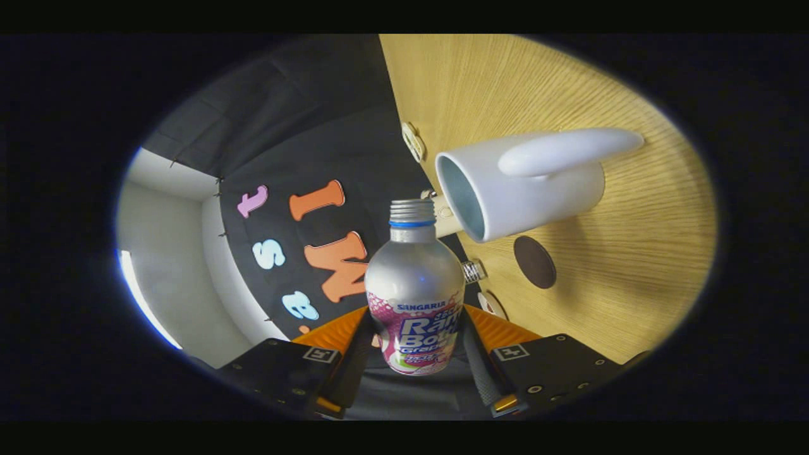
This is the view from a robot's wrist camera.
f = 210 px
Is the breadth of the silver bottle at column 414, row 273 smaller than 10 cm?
yes

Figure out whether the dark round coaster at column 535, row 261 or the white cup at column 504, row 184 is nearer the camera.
The white cup is closer.

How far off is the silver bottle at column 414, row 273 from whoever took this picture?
The silver bottle at column 414, row 273 sits about 103 mm away.

